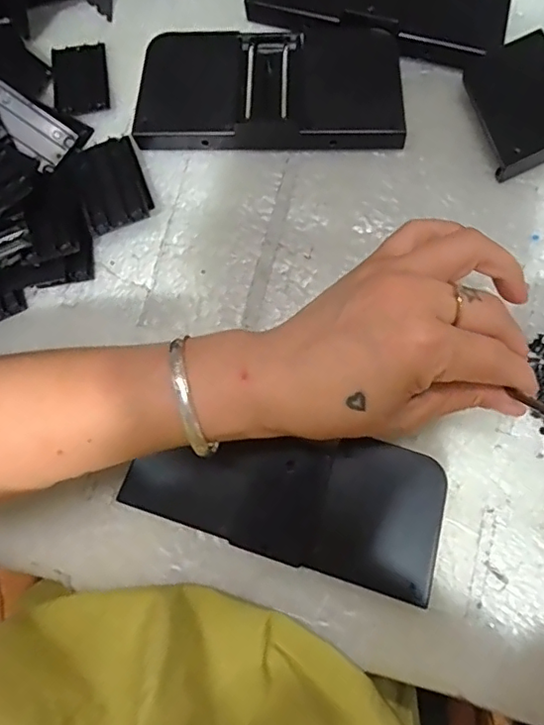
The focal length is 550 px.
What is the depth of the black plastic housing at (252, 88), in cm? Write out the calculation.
Endpoints: (140, 88), (402, 88)
Real size ≈ 16.5 cm
Apparent size = 402 - 140 = 262 px
Depth = focal length · real size / apparent size = 550 · 16.5 / 262 = 34.6 cm
